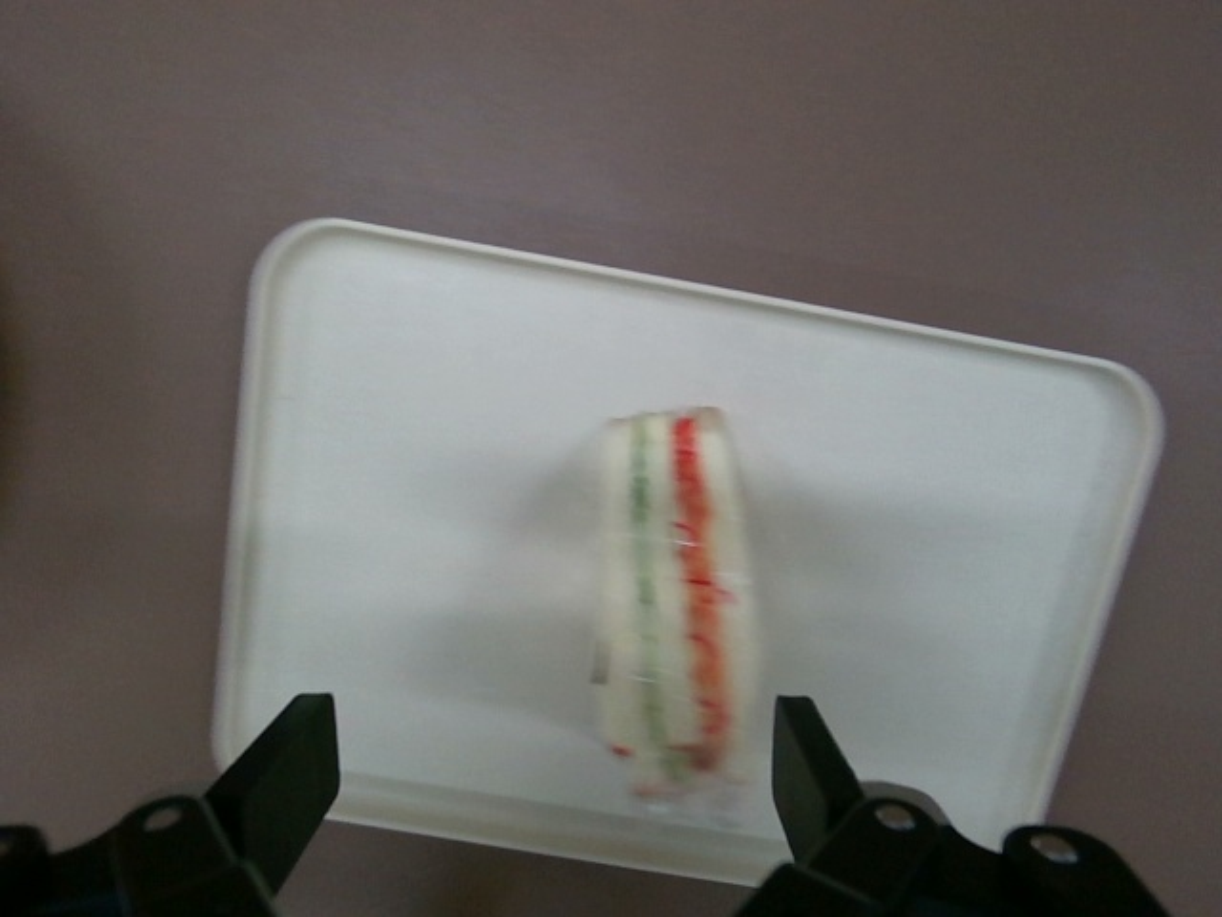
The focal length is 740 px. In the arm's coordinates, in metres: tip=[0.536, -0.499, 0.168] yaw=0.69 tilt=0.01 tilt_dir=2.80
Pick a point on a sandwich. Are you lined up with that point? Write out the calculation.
Sandwich: at (674, 595)
Going straight down, the gripper lands at: (589, 529)
Gap right in the image ≈ 0.034 m
Gap up in the image ≈ -0.010 m
Image right, in the arm's axes = (cos(yaw), sin(yaw)) = (cos(0.69), sin(0.69)) = (0.771, 0.637)
Image up, in the arm's axes = (-sin(yaw), cos(yaw)) = (-0.637, 0.771)
Move = gap right × image right + gap up × image up = 0.034 × (0.771, 0.637) + (-0.010) × (-0.637, 0.771) = (0.033, 0.014) m
Goal = tip + move = (0.536, -0.499) + (0.033, 0.014) = (0.569, -0.485) m
Length of the move = √(0.033² + 0.014²) = 0.036 m
Lined up (within 0.02 m)? 0.036 ≥ 0.02, so no
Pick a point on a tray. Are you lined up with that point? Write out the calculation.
Tray: at (421, 535)
Going straight down, the gripper lands at: (589, 529)
Gap right in the image ≈ -0.074 m
Gap up in the image ≈ -0.001 m
Image right, in the arm's axes = (cos(yaw), sin(yaw)) = (cos(0.69), sin(0.69)) = (0.771, 0.637)
Image up, in the arm's axes = (-sin(yaw), cos(yaw)) = (-0.637, 0.771)
Move = gap right × image right + gap up × image up = -0.074 × (0.771, 0.637) + (-0.001) × (-0.637, 0.771) = (-0.056, -0.048) m
Goal = tip + move = (0.536, -0.499) + (-0.056, -0.048) = (0.480, -0.547) m
Length of the move = √((-0.056)² + (-0.048)²) = 0.074 m
Lined up (within 0.02 m)? 0.074 ≥ 0.02, so no
